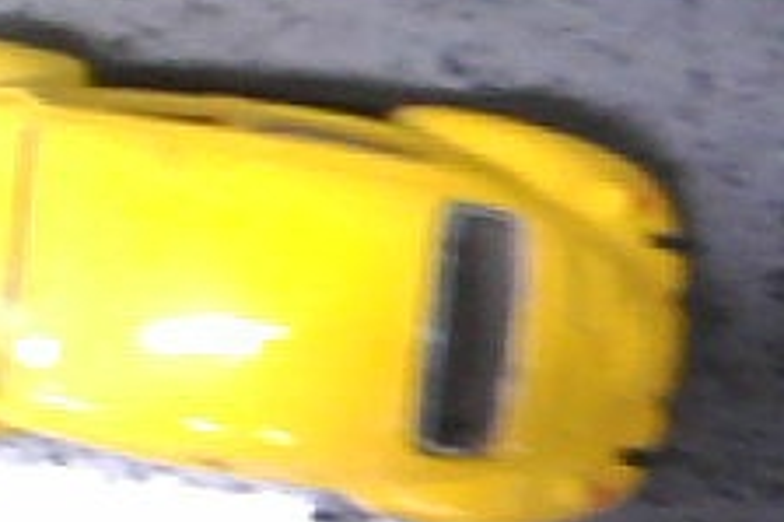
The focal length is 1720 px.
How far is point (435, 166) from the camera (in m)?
0.183
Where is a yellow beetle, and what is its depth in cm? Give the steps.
Pixel: (236, 282)
Opposite edges: (207, 467), (266, 103)
Span in the image = sqrt((266 - 207)^2 + (467 - 103)^2) = 369 px
Physical span ≈ 4.0 cm
Distance = focal length * physical span / span in the image = 1720 * 4.0 / 369 = 18.6 cm
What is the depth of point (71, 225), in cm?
18.5
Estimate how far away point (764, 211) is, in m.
0.205
